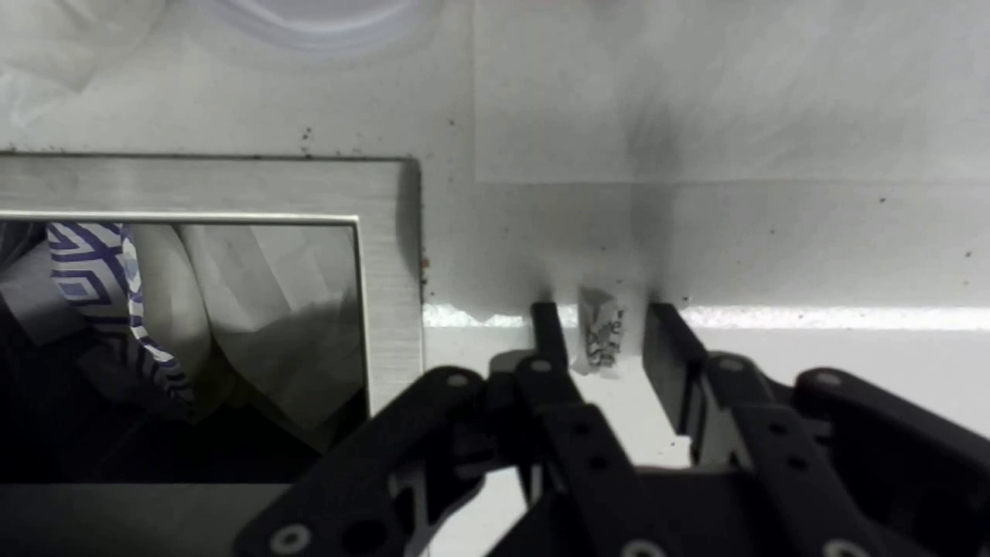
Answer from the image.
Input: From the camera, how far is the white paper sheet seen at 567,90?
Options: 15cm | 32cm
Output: 15cm
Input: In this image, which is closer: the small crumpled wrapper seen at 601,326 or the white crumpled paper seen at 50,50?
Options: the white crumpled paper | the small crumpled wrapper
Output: the white crumpled paper
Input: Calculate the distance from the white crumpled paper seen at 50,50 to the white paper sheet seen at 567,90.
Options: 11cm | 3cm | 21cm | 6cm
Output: 11cm
